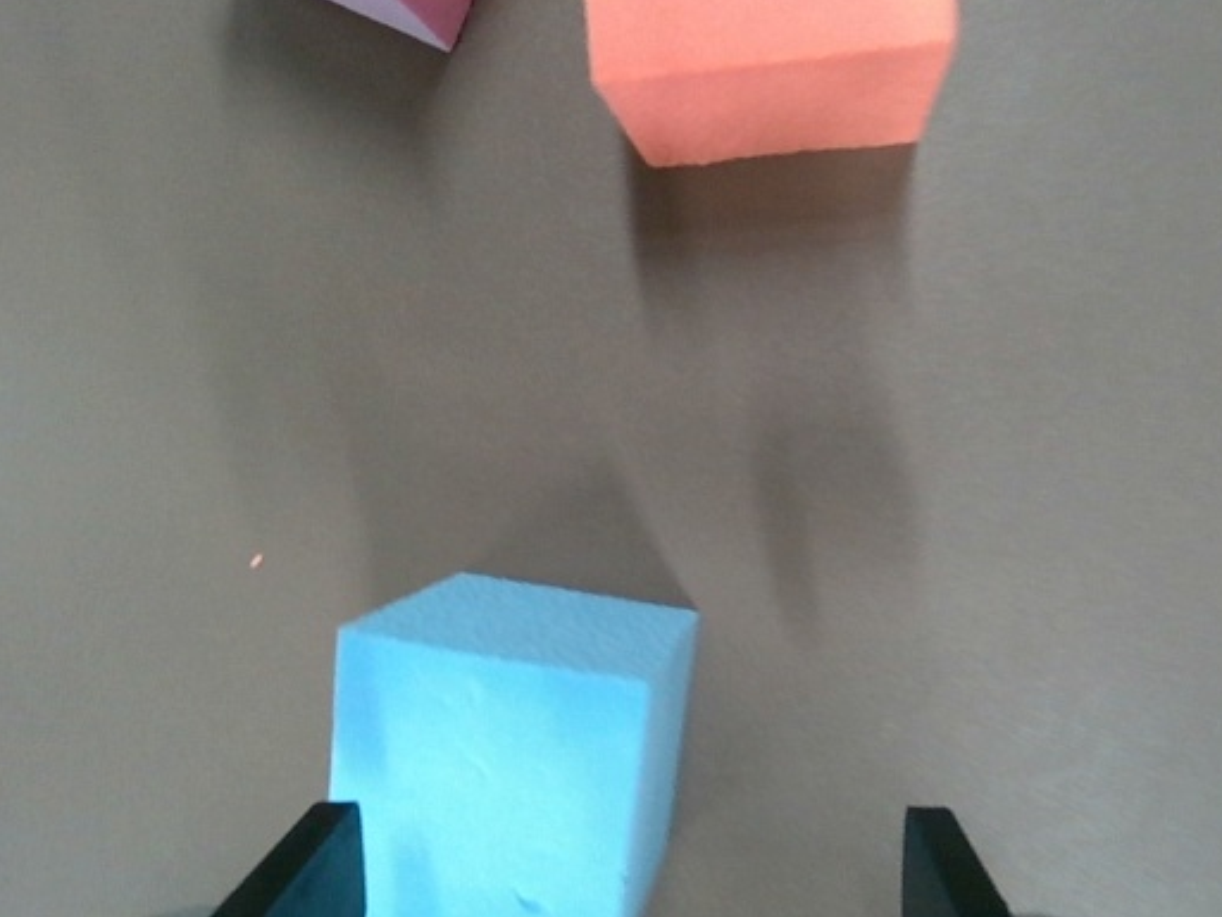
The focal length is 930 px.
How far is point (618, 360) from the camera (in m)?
0.22
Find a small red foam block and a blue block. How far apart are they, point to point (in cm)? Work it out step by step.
Small red foam block: at (739, 41), depth: about 14.8 cm
Blue block: at (506, 713), depth: about 16.8 cm
Difference across the image: about 12.0 cm
Depth difference = 16.8 - 14.8 = 2.0 cm
Total distance = sqrt(difference across the image^2 + depth difference^2) = sqrt(12.0^2 + 2.0^2) = 12.2 cm
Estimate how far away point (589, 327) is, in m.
0.22
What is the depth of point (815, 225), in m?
0.21
